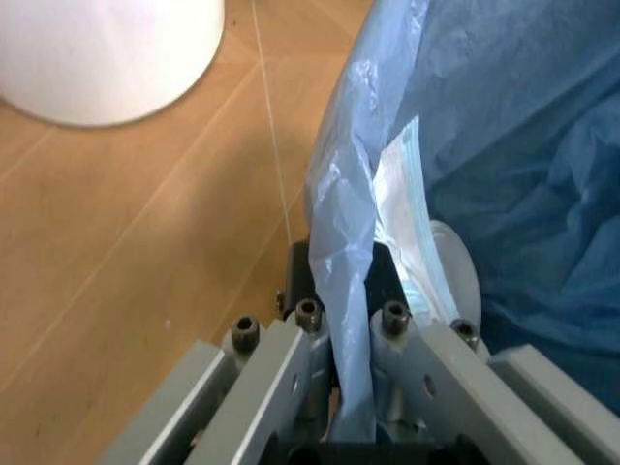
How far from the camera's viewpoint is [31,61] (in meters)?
0.324

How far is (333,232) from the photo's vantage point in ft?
0.282

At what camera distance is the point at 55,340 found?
334mm

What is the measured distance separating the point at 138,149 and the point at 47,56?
11.4 centimetres

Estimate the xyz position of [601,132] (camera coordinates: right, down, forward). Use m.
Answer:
(0.170, -0.044, 0.181)

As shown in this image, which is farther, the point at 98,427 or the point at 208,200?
the point at 208,200

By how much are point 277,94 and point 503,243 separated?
355mm

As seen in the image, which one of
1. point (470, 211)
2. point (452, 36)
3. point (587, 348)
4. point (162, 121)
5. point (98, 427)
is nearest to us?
point (452, 36)

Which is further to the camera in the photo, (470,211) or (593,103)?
(470,211)

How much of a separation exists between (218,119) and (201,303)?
0.199 m

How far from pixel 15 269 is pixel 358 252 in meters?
0.426

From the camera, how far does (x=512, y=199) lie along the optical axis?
219mm

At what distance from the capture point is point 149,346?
350mm

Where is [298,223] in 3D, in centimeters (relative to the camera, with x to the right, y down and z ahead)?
(-1.2, -1.0, 42.9)

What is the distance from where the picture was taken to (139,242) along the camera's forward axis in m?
0.379

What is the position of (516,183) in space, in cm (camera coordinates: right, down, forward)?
(14.3, -2.5, 21.3)

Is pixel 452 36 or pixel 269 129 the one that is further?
pixel 269 129

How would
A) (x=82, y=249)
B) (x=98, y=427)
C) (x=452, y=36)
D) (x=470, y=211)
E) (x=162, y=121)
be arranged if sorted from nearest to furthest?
(x=452, y=36) < (x=470, y=211) < (x=98, y=427) < (x=82, y=249) < (x=162, y=121)

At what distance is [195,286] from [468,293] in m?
0.294

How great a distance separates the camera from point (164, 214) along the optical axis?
395mm

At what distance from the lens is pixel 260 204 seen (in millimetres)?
425

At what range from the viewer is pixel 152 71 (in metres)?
0.375

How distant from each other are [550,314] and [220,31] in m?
0.469
